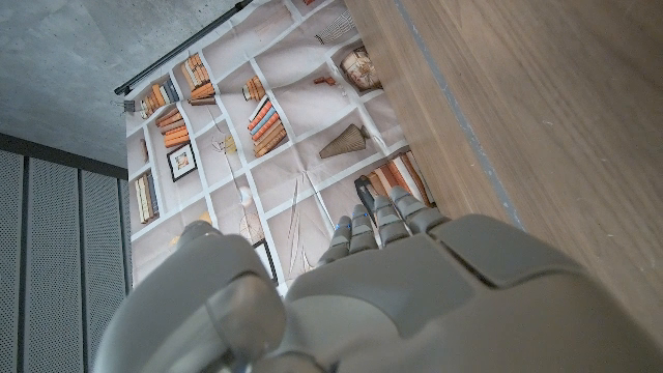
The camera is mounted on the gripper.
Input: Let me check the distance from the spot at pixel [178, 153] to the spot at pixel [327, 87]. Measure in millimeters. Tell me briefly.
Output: I'd say 520 millimeters.
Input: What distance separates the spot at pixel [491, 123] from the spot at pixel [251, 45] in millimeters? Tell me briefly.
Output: It comes to 809 millimeters.
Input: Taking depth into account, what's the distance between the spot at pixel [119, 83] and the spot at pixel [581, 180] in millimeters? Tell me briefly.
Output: Best guess: 1427 millimeters.
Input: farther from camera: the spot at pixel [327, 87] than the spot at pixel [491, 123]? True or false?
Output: true
